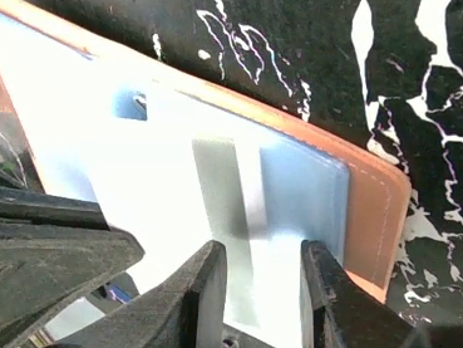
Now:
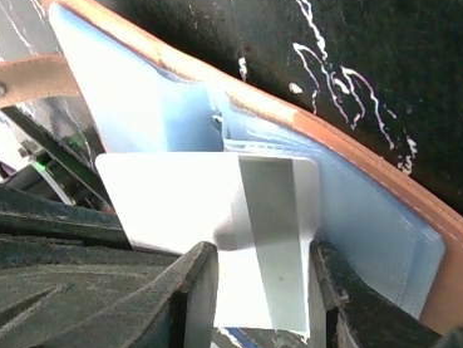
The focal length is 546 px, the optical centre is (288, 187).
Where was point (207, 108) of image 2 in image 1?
[131, 90]
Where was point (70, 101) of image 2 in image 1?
[0, 119]
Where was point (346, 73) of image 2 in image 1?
[244, 30]
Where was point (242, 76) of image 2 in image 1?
[157, 52]
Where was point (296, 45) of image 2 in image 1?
[200, 12]
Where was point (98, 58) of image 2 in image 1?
[21, 54]
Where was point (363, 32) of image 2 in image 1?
out of view
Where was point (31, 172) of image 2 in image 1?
out of view
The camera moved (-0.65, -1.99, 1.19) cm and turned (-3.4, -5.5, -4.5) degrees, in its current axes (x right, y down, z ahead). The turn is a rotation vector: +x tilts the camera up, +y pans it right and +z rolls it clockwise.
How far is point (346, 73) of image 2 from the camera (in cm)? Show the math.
Match in image 1: (244, 30)
Lens distortion: small
Corrected for the turn = (244, 30) rotated by (3.4, 5.5, 4.5) degrees = (310, -6)
Shift in y = -6 - 73 = -79 px
Pixels from centre = -6 - 187 = -193 px
Depth = (focal length * move down - pixels from centre * move ahead) / shift = (546 * (-1.99) - (-193) * 1.19) / (-79) = (-1086.54 - (-229.67)) / (-79) = -856.87 / (-79) = 10.8 cm
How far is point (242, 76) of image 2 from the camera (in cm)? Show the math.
Match in image 1: (157, 52)
Lens distortion: small
Corrected for the turn = (157, 52) rotated by (3.4, 5.5, 4.5) degrees = (222, 12)
Shift in y = 12 - 76 = -64 px
Pixels from centre = 12 - 187 = -175 px
Depth = (focal length * move down - pixels from centre * move ahead) / shift = (546 * (-1.99) - (-175) * 1.19) / (-64) = (-1086.54 - (-208.25)) / (-64) = -878.29 / (-64) = 13.7 cm
